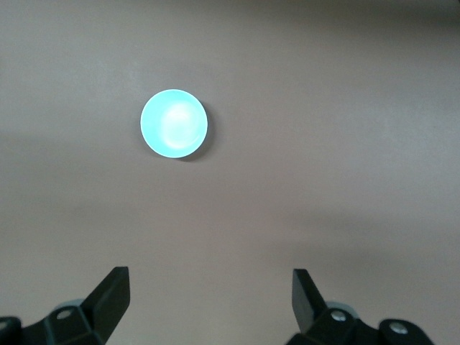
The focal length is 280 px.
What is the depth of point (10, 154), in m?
0.56
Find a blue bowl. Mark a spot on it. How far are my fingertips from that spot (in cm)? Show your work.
Where the fingertips would meet: pixel (213, 274), depth ≈ 16.4 cm
Blue bowl: pixel (173, 122), depth ≈ 53.1 cm
Ahead = object depth − fingertip depth = 53.1 − 16.4 = 36.7 cm
Right of the fingertips ≈ -10.0 cm
Down from the fingertips ≈ -15.7 cm
Straight-line distance = √(ahead² + right² + down²) = √(36.7² + (-10.0)² + (-15.7)²) = 41.2 cm
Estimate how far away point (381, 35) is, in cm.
50.2
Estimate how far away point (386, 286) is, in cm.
55.5
